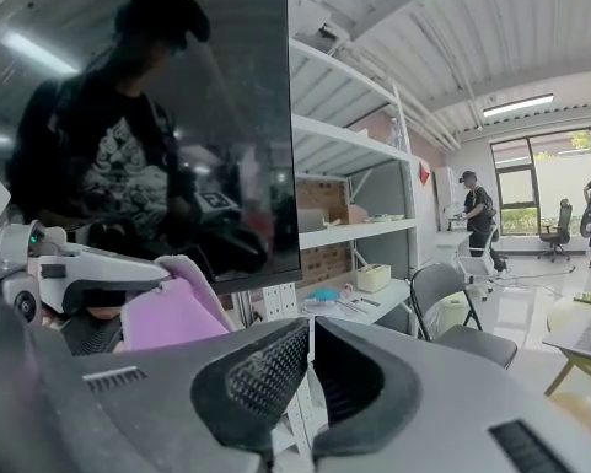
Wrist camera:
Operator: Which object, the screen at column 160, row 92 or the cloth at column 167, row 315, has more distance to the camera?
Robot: I think the screen.
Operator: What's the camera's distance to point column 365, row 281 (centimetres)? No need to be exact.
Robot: I'd say 115 cm.
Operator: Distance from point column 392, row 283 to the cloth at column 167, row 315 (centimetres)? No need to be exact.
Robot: Roughly 139 cm.
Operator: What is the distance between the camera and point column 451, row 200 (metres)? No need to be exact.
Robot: It's about 2.90 m away.
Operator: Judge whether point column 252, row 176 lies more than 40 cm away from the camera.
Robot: No.
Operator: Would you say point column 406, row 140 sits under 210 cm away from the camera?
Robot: Yes.
